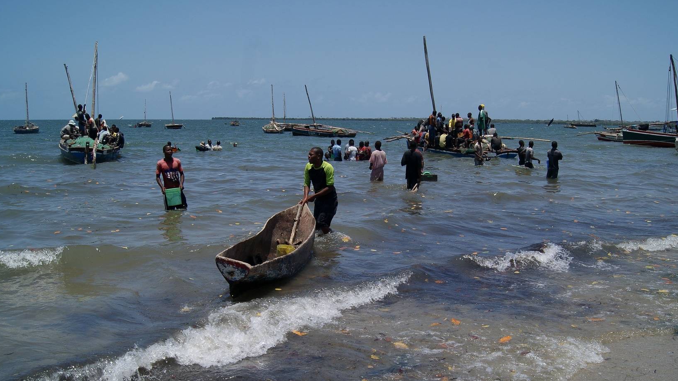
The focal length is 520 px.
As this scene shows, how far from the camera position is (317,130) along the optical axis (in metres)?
61.8

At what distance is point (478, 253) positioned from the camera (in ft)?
29.3

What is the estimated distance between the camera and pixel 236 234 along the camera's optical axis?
10750mm

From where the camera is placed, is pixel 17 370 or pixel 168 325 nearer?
pixel 17 370

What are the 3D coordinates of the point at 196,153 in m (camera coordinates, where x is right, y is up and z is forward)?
(-10.74, 2.82, 39.44)

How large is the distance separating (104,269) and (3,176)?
1637cm

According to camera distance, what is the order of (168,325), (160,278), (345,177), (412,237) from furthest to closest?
(345,177) > (412,237) > (160,278) > (168,325)

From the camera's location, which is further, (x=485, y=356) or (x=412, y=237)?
(x=412, y=237)

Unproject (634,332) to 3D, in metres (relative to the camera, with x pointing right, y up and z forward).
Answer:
(3.17, -1.52, 5.40)

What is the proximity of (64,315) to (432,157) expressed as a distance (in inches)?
981

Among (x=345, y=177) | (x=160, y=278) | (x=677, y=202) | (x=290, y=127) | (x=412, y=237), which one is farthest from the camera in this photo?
(x=290, y=127)

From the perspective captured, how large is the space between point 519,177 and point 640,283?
1472cm

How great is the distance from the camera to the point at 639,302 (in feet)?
20.9

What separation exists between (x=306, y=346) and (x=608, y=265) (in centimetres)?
571

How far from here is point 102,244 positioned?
938 cm

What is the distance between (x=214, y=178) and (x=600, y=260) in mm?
16340

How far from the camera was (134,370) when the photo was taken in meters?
4.63

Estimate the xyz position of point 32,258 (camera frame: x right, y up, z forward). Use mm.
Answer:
(-4932, -1090, 8495)

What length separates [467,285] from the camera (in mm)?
7253

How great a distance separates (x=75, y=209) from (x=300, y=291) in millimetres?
9128

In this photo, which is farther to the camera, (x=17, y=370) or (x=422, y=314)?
(x=422, y=314)

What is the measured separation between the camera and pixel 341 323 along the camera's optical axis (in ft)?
18.8

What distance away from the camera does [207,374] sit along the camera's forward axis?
4.59 meters
